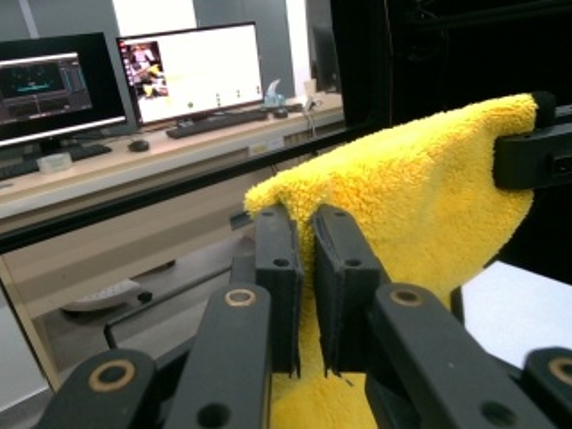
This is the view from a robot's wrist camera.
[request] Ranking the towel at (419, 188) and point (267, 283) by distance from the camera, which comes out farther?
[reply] towel at (419, 188)
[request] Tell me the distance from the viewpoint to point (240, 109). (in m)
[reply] 1.81
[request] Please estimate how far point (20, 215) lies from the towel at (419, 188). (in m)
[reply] 1.25
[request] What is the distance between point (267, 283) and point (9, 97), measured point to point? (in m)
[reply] 1.66
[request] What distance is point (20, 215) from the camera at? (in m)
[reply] 1.08
